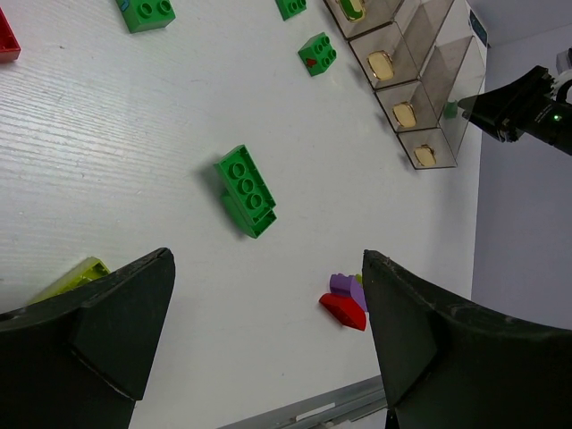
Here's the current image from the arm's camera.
Please report the distance between the lens and pixel x=479, y=382. Answer in centimeters.
Answer: 6.2 centimeters.
How distant is pixel x=112, y=125 from pixel x=470, y=127? Answer in centimeters.
Answer: 71.2 centimeters.
What's the z-distance of pixel x=283, y=165 from the camera? Answer in centimeters.
Answer: 37.2 centimeters.
